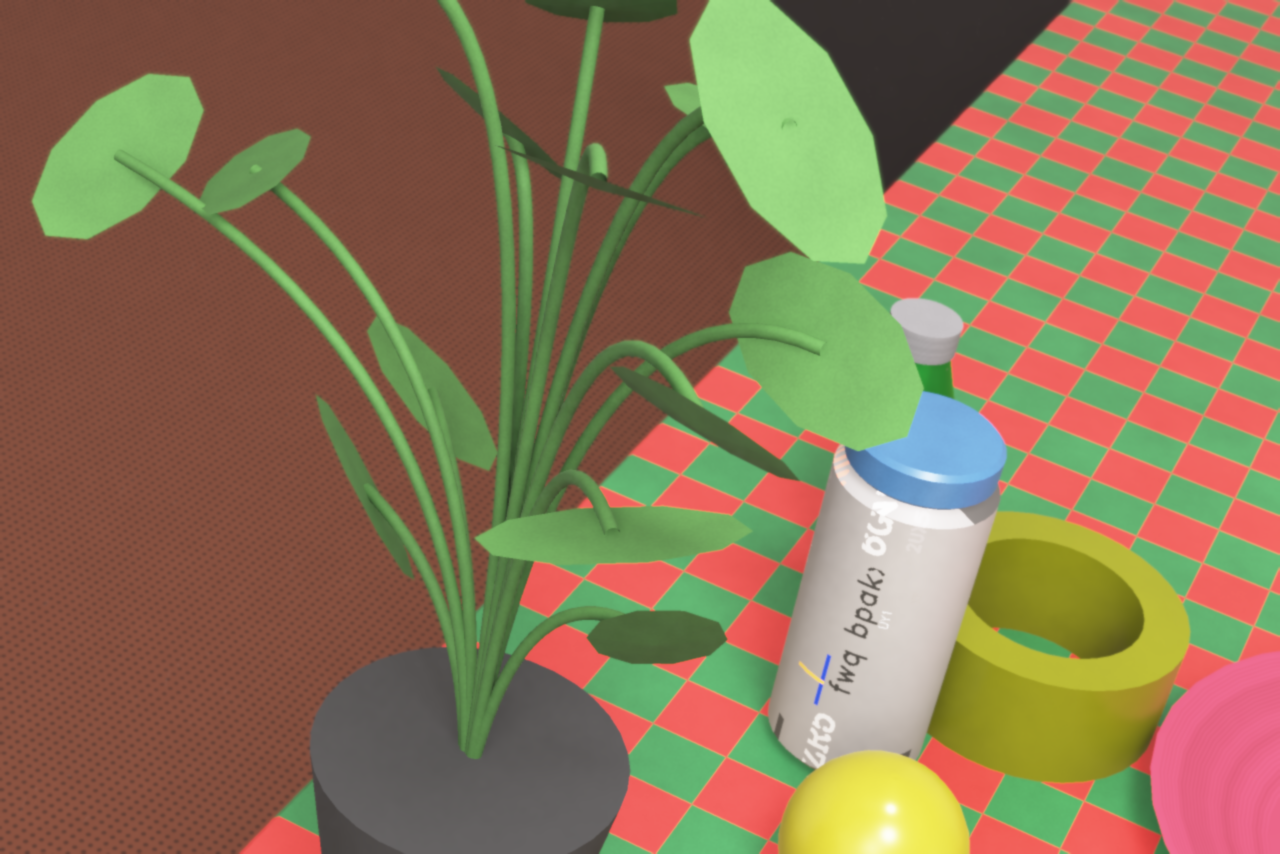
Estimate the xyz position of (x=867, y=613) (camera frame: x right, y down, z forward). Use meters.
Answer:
(0.082, 0.067, 0.822)

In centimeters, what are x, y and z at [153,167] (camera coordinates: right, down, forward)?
(-15.1, -8.1, 70.8)

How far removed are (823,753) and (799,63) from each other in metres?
0.408

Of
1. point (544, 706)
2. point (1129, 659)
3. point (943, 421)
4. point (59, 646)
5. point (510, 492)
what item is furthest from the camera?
point (59, 646)

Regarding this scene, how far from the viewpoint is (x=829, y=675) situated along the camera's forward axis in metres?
0.843

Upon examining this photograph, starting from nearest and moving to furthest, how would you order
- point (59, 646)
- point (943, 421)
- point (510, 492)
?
point (510, 492)
point (943, 421)
point (59, 646)

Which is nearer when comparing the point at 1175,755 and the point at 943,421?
the point at 943,421

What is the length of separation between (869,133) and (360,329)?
1.994 m

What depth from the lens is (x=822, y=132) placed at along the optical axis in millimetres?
510

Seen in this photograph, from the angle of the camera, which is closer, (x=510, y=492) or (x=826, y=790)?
(x=510, y=492)

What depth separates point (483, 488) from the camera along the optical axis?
2.273 m

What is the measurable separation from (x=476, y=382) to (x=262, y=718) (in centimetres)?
58.7

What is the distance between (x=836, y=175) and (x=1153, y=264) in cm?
79.8

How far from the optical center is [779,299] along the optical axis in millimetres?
590

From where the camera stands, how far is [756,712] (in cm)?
89.6

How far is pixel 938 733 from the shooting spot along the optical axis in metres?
0.899

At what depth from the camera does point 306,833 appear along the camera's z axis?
2.629 ft

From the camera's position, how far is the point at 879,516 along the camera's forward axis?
801mm

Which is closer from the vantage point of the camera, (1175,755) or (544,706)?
(544,706)

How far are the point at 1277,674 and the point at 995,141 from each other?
508mm

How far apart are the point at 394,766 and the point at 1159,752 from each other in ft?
1.087

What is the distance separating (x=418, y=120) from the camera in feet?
9.533

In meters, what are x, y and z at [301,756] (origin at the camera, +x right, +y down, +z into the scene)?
(-0.285, 0.277, 1.914)
